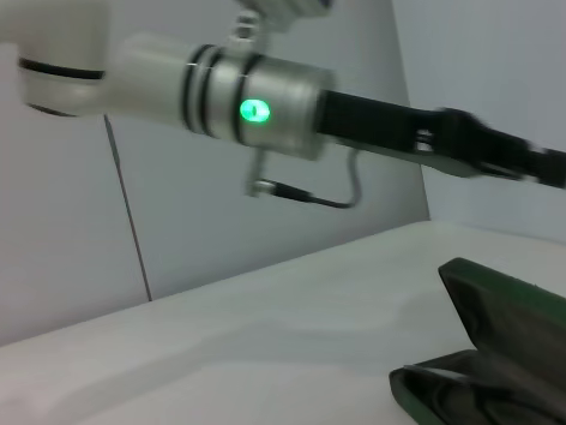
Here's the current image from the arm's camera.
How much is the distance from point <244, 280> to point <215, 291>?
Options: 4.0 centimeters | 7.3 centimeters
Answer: 4.0 centimeters
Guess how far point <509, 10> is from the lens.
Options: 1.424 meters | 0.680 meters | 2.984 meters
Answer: 0.680 meters
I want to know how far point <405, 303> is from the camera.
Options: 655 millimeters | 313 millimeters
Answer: 655 millimeters
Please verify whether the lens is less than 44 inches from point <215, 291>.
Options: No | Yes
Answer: Yes
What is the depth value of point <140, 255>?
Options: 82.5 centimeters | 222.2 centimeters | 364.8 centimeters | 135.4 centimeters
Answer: 82.5 centimeters
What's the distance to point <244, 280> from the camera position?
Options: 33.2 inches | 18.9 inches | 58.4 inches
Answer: 33.2 inches
